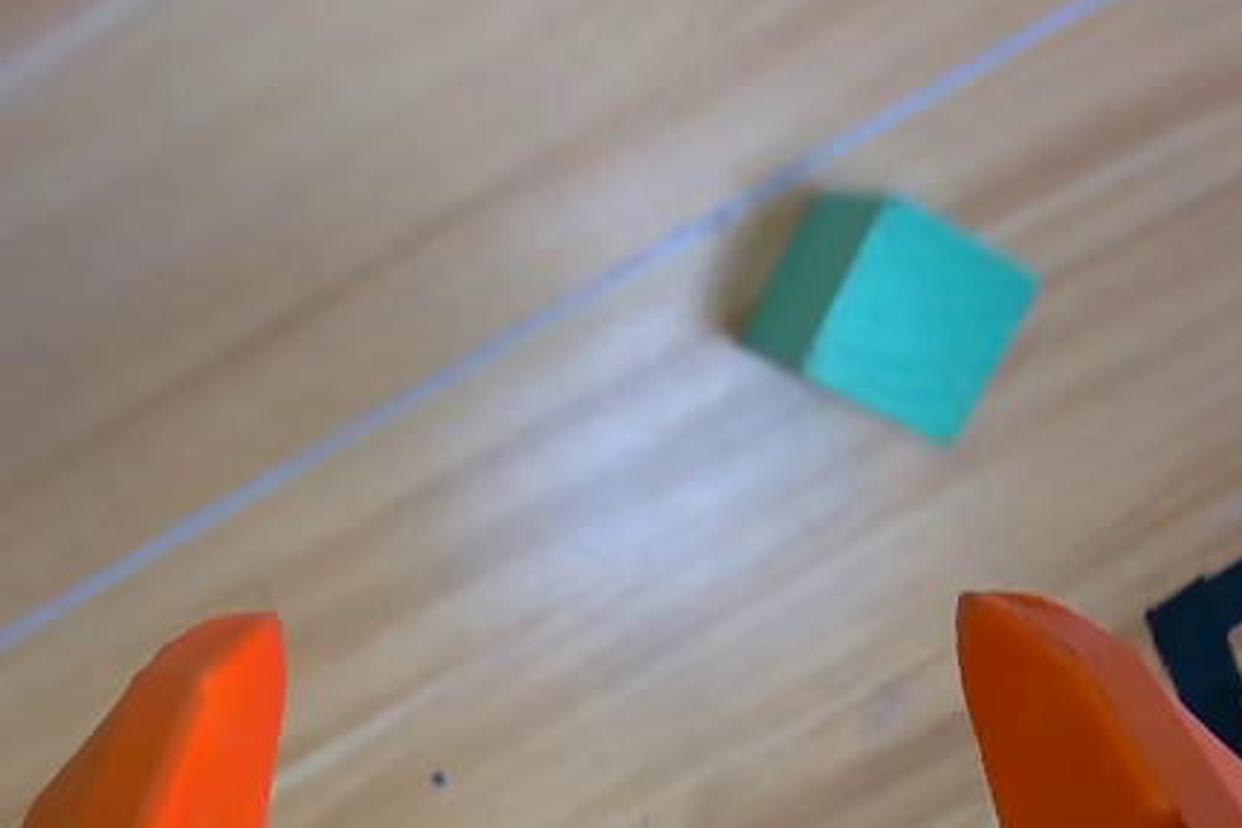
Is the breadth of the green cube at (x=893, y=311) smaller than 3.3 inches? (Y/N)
Y
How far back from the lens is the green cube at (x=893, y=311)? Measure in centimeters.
23 centimeters
